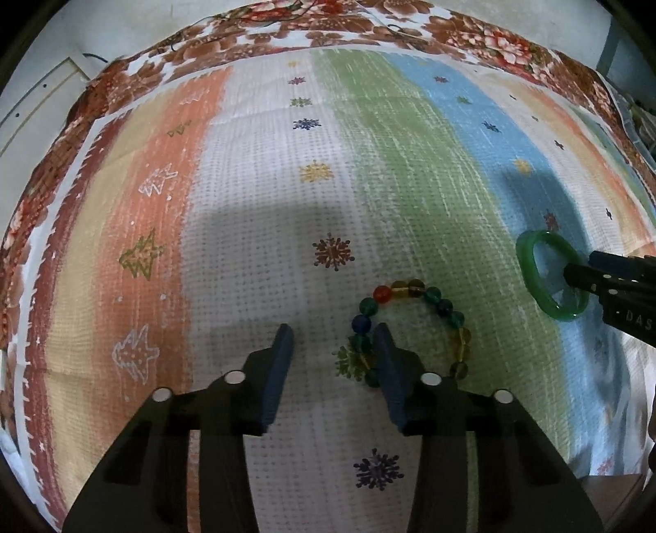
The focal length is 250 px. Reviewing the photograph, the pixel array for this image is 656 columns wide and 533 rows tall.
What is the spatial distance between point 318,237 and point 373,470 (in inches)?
5.06

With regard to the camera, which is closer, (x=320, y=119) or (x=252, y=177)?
(x=252, y=177)

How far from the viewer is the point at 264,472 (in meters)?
0.089

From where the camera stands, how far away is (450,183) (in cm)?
16.3

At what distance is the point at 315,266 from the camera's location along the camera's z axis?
0.136 m

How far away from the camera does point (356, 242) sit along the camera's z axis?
14.2 centimetres

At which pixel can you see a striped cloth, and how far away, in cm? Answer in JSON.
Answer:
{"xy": [263, 230], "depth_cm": 14.5}

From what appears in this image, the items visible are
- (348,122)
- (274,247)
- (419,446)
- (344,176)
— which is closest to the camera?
(419,446)

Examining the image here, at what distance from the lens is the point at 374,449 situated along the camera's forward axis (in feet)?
0.313

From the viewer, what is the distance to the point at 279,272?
13.4 cm

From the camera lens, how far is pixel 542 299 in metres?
0.123

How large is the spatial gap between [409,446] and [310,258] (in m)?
0.112

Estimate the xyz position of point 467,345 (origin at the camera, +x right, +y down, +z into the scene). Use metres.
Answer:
(0.071, 0.040, 0.116)

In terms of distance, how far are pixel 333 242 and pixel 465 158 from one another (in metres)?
0.140

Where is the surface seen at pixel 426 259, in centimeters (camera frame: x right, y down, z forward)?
(5.4, -0.6, 13.8)

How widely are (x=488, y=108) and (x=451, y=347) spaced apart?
0.965ft

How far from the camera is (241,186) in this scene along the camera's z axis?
0.526ft

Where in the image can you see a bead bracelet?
(410,328)
